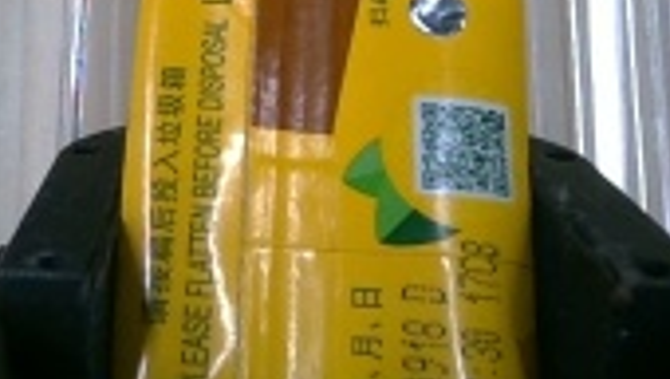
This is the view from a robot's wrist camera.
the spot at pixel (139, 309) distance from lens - 0.069 meters
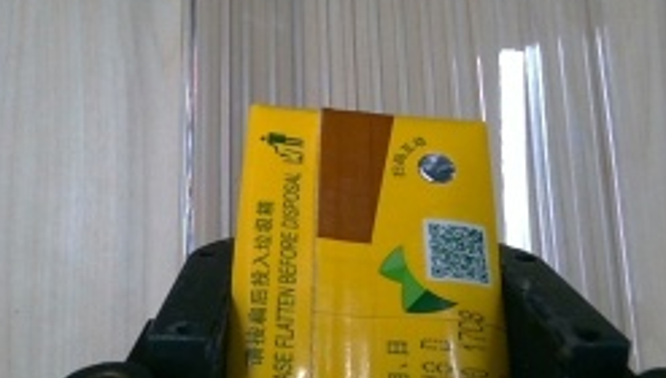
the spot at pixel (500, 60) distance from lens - 0.246 meters
